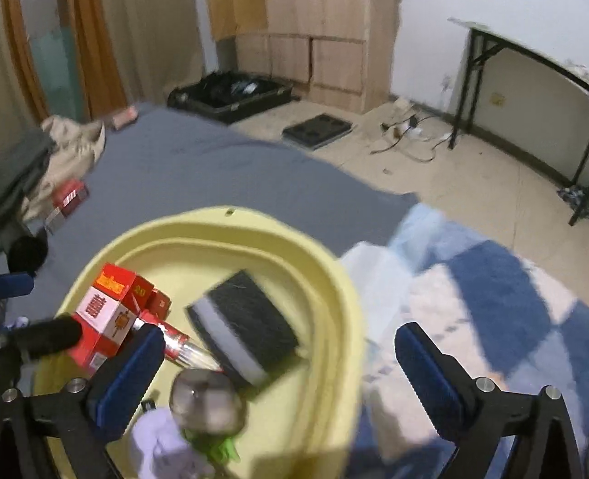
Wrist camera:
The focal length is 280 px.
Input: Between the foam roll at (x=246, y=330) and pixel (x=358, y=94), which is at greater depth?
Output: pixel (x=358, y=94)
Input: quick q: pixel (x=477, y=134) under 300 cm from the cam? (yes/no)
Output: Yes
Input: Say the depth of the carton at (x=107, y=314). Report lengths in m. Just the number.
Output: 0.159
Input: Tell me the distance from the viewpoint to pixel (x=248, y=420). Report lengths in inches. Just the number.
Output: 5.6
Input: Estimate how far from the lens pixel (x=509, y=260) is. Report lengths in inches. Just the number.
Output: 8.6
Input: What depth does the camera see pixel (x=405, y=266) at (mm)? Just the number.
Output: 225
